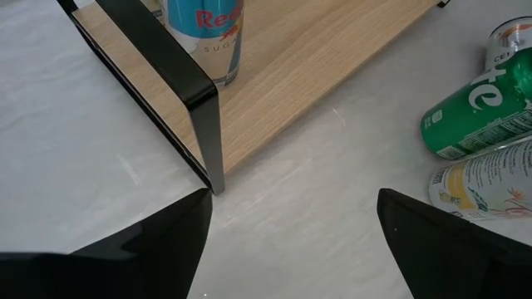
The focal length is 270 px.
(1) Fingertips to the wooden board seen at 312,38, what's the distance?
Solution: 19.9 cm
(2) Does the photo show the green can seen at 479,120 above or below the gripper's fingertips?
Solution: above
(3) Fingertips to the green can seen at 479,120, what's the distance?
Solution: 21.0 cm
